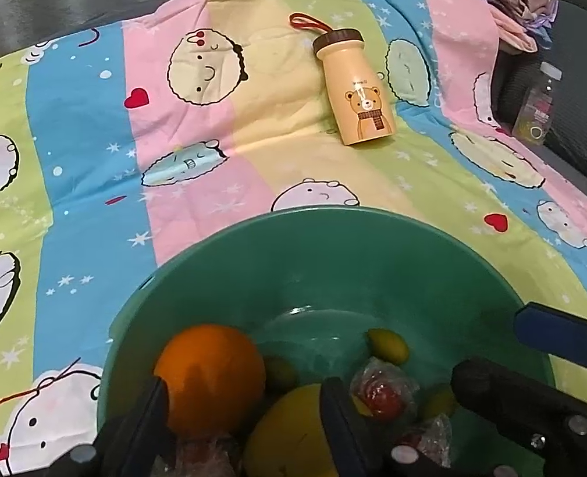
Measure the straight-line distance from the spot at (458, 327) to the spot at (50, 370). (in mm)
282 mm
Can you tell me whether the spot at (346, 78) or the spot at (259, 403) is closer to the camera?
the spot at (259, 403)
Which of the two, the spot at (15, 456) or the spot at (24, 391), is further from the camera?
the spot at (24, 391)
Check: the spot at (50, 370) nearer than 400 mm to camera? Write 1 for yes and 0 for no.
1
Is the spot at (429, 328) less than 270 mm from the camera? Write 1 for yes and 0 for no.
1
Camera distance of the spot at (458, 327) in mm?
193 mm
